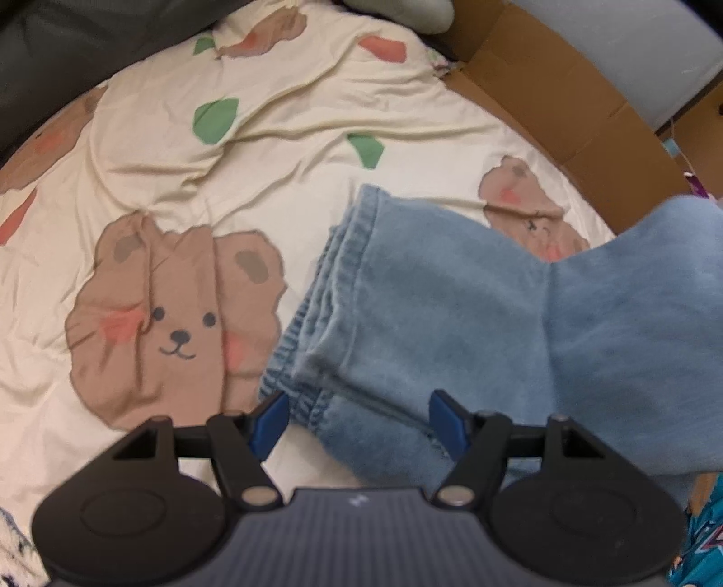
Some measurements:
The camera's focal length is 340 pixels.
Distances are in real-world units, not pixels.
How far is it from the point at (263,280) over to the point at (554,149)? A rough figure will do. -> 64 cm
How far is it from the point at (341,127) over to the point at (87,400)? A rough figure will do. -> 37 cm
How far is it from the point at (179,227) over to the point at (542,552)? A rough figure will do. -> 30 cm
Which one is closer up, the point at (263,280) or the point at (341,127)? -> the point at (263,280)
